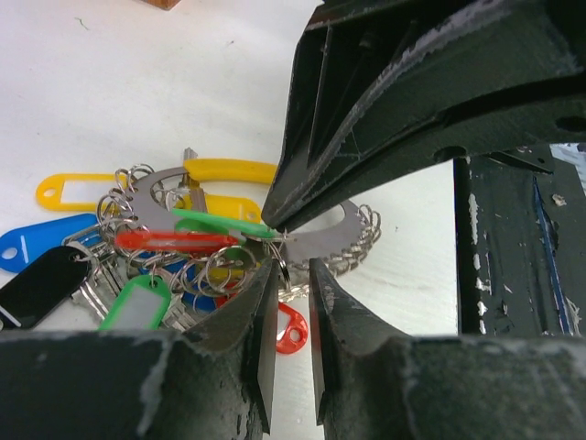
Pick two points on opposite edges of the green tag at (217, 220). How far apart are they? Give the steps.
Physical size ≈ 5.3 cm
Opposite edges: (172, 209), (275, 235)
Size in pixels = √((275 - 172)² + (235 - 209)²) = 106 px
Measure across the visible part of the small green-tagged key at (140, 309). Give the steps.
Physical size ≈ 2.2 cm
Opposite edges: (118, 296), (161, 322)
Size in pixels = √((161 - 118)² + (322 - 296)²) = 50 px
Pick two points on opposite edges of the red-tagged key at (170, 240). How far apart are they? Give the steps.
Physical size ≈ 5.3 cm
Opposite edges: (115, 238), (236, 244)
Size in pixels = √((236 - 115)² + (244 - 238)²) = 121 px
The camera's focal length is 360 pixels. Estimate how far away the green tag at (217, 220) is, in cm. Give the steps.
Distance = focal length · physical size / size in pixels = 360 · 5.3 / 106 = 18.0 cm
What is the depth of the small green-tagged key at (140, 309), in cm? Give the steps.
Distance = focal length · physical size / size in pixels = 360 · 2.2 / 50 = 15.8 cm
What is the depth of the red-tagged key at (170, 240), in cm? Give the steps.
Distance = focal length · physical size / size in pixels = 360 · 5.3 / 121 = 15.8 cm
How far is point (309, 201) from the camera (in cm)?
13.3
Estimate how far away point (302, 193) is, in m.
0.13
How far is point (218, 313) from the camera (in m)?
0.09
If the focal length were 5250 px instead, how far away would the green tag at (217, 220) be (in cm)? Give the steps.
Distance = focal length · physical size / size in pixels = 5250 · 5.3 / 106 = 262.5 cm
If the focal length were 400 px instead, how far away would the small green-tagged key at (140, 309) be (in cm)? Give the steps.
Distance = focal length · physical size / size in pixels = 400 · 2.2 / 50 = 17.6 cm
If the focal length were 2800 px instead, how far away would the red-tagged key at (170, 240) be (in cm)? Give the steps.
Distance = focal length · physical size / size in pixels = 2800 · 5.3 / 121 = 122.6 cm
